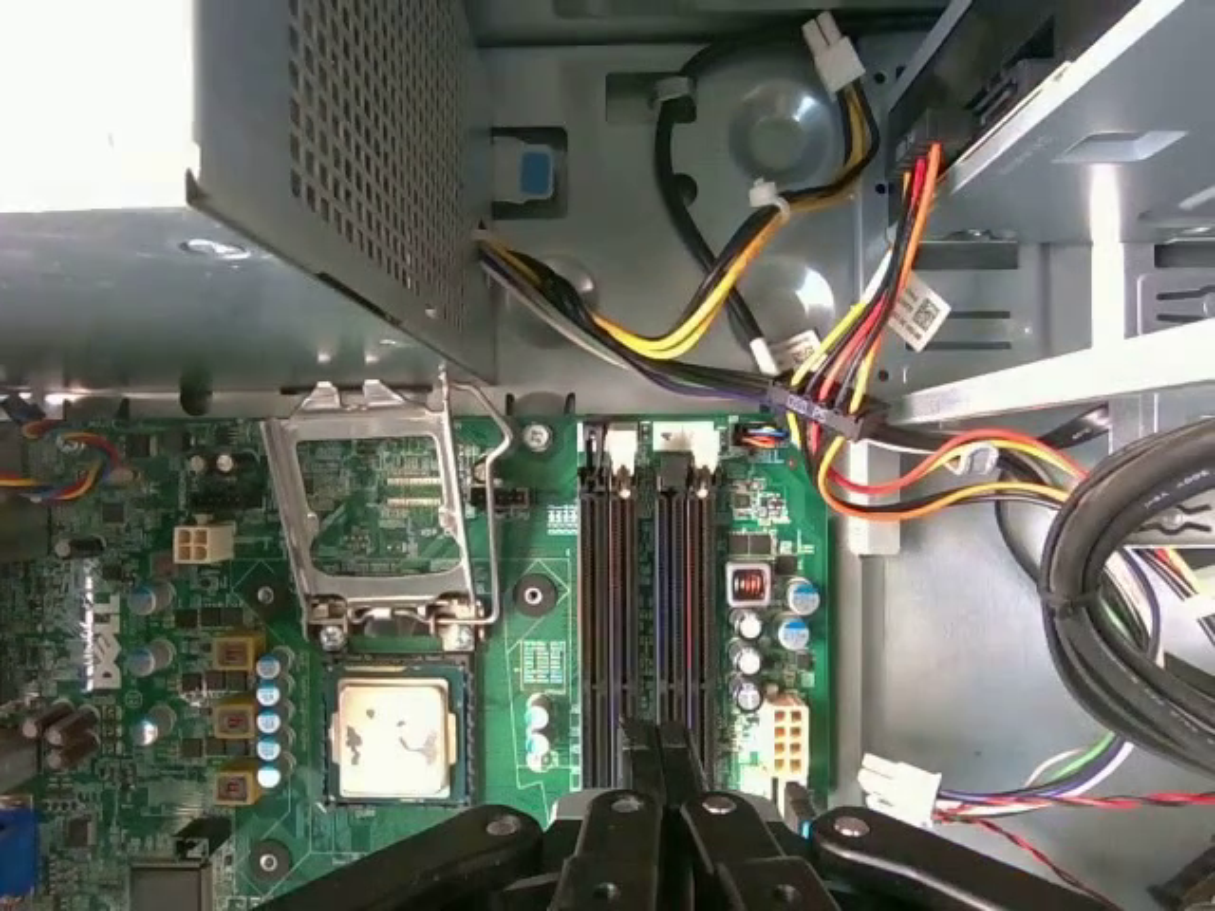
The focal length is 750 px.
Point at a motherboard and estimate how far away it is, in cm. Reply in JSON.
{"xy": [553, 655], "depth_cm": 20.6}
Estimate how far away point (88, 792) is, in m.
0.209
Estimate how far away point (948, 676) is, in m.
0.216
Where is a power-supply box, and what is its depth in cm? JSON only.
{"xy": [325, 171], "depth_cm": 9.5}
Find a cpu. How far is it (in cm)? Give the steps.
Location: (401, 737)
Edges: (331, 738), (458, 738)
Size in pixels = 458 − 331 = 127 px
Real size ≈ 3.4 cm
Depth = focal length × real size ÷ size in pixels = 750 × 3.4 ÷ 127 = 20.1 cm
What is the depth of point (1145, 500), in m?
0.139
